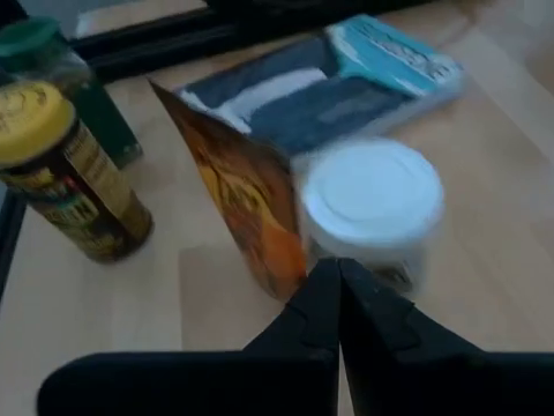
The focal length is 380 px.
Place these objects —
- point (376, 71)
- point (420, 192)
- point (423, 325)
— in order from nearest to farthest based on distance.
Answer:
point (423, 325) < point (420, 192) < point (376, 71)

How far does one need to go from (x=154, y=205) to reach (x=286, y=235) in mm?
162

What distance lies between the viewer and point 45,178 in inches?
7.64

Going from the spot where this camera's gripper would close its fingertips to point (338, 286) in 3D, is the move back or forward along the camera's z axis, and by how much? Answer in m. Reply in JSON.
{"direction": "back", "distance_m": 0.025}

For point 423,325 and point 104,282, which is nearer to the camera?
point 423,325

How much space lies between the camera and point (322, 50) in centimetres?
35.2

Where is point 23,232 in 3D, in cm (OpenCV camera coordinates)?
(-18.9, 1.9, 29.0)

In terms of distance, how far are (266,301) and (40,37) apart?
0.686 feet

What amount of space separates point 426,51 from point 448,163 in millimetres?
118

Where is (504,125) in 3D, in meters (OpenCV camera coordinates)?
(0.170, -0.062, 0.267)

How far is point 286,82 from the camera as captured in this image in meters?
0.331

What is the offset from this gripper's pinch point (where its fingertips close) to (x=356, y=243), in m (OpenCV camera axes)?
(0.006, -0.009, 0.002)

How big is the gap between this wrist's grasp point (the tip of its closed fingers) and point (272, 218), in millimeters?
48

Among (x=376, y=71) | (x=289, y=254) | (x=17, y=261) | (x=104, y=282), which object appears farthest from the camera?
(x=376, y=71)

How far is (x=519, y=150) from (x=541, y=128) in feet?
0.098

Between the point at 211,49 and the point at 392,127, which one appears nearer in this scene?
the point at 392,127

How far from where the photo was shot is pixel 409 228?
11.0 cm

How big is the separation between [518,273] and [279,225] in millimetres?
147

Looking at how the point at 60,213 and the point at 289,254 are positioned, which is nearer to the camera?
the point at 289,254

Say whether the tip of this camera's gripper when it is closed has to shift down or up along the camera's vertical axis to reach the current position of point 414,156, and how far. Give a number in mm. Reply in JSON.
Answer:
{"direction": "up", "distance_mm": 37}

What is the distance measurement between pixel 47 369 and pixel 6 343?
0.038 metres

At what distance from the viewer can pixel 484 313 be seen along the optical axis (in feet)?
0.627

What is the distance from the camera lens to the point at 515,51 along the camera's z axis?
1.037 ft

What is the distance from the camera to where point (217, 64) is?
0.385m

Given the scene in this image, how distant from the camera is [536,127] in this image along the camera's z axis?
0.856 ft

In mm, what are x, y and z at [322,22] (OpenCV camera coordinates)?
(48, -195, 391)

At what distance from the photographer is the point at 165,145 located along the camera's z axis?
32.1cm
